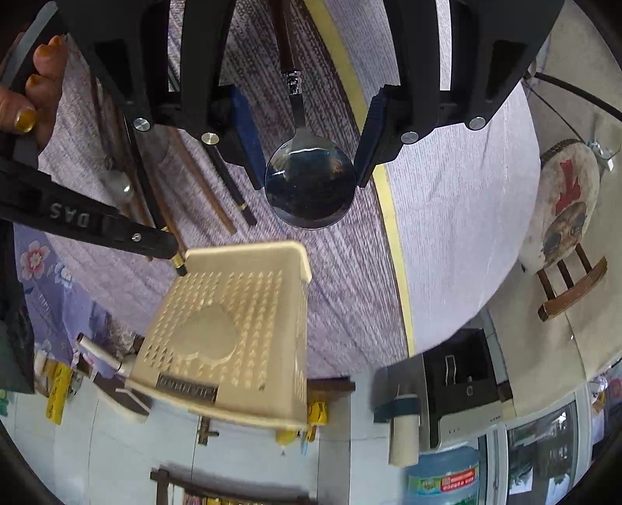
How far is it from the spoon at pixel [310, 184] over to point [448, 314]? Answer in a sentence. They're about 11.9 inches apart.
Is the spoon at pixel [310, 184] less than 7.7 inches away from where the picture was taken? yep
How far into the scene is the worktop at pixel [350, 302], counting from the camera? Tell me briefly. 11.1 inches from the camera.
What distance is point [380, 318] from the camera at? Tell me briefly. 12.0 inches or so.
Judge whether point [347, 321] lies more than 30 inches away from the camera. nope
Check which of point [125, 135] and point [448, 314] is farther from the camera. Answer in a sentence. Point [448, 314] is the more distant one.
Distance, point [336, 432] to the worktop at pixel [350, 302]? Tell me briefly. 31.8 inches or so.
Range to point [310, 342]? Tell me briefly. 14.6 inches.
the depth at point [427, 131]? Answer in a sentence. Its depth is about 2.7 inches.
